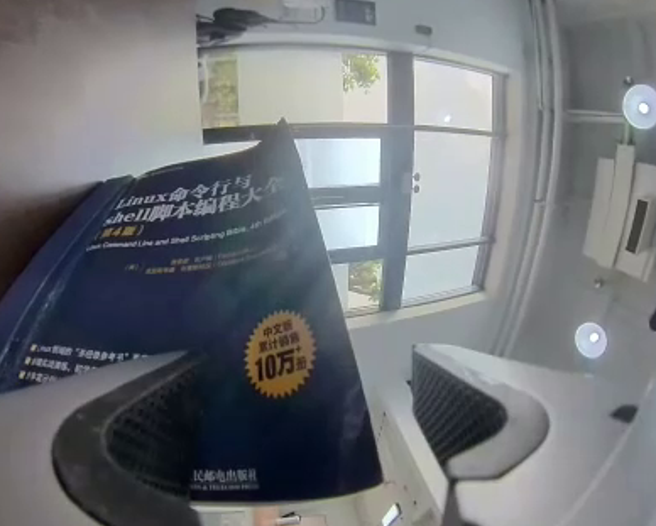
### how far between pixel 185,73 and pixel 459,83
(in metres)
3.71

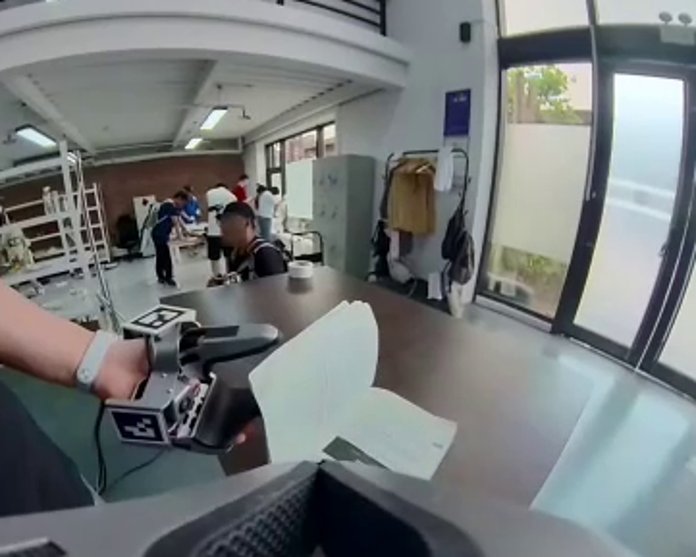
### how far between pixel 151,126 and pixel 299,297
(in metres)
5.66

